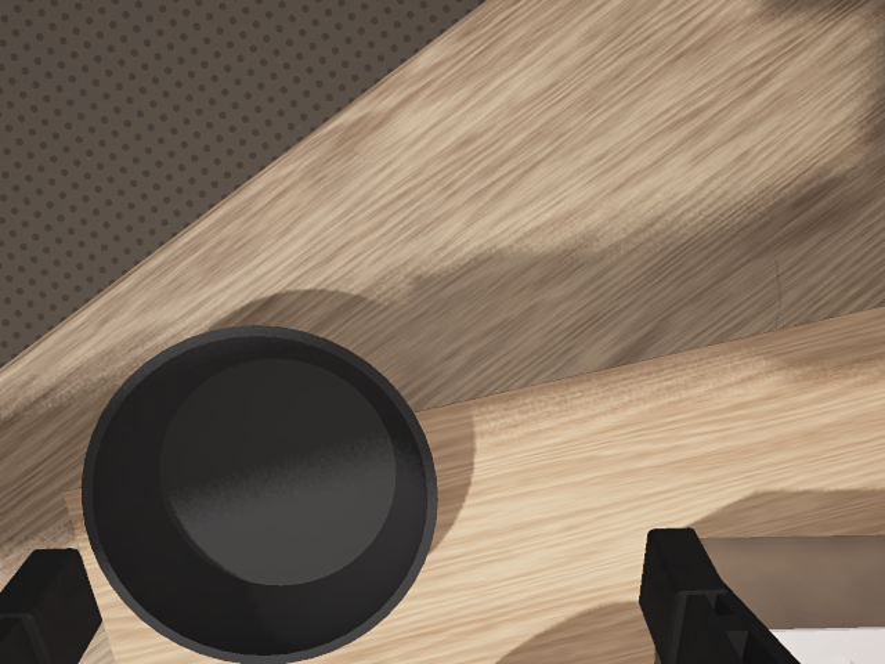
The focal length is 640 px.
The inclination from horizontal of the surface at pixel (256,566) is 0 deg.
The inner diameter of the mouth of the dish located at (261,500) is 112 millimetres.
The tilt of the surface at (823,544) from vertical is 0 deg.
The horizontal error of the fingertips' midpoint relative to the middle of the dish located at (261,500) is 49 millimetres.
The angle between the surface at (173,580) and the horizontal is 63 deg.
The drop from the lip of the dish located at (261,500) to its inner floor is 26 millimetres.
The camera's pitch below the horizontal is 83 deg.
